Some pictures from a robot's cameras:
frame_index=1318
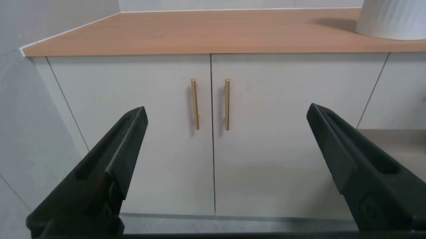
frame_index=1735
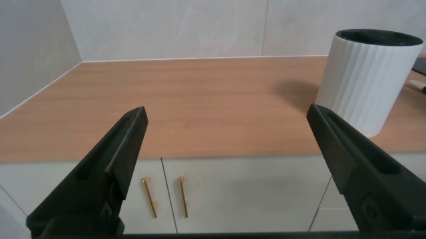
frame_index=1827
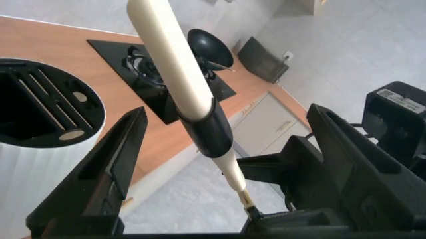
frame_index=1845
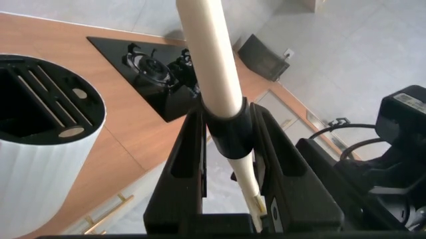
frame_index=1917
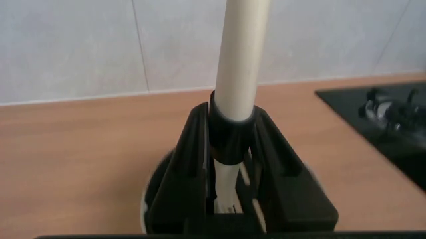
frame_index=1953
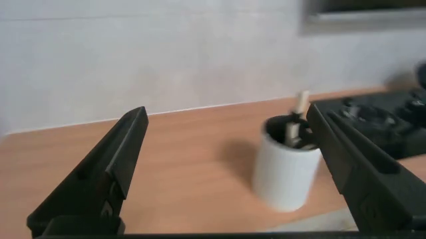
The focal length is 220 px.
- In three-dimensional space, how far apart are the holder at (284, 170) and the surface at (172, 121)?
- 51.6 cm
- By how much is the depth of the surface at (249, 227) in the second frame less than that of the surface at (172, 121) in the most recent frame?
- 23.0 cm
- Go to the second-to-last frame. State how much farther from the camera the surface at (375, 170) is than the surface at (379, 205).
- 6.3 cm
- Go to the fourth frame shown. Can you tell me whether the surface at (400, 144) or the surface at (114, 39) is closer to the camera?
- the surface at (400, 144)
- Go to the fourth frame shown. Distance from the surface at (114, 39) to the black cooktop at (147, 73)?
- 18.9 cm
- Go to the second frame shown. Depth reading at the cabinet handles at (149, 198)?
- 51.1 cm
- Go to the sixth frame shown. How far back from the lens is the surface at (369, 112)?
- 91.8 cm
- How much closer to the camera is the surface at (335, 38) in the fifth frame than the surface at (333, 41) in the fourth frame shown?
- 88.9 cm
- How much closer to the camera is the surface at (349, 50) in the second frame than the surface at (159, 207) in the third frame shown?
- 97.7 cm
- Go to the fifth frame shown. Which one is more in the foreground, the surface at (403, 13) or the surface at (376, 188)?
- the surface at (376, 188)
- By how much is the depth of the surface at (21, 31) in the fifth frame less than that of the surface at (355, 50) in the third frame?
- 103.4 cm
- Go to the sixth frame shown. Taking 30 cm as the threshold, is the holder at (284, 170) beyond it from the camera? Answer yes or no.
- yes
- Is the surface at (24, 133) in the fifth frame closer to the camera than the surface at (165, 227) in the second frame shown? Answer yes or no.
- yes
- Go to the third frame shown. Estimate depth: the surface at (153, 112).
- 67.0 cm
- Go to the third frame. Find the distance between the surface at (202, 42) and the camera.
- 120.8 cm
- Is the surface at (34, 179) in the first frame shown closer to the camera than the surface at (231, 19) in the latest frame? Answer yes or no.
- yes
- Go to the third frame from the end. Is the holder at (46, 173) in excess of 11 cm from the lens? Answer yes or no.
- yes
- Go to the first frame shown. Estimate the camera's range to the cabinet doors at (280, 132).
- 61.9 cm
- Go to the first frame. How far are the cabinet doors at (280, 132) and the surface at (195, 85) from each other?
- 27.8 cm
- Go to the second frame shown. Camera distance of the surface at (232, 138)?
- 47.1 cm
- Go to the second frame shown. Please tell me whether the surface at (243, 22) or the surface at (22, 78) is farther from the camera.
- the surface at (243, 22)
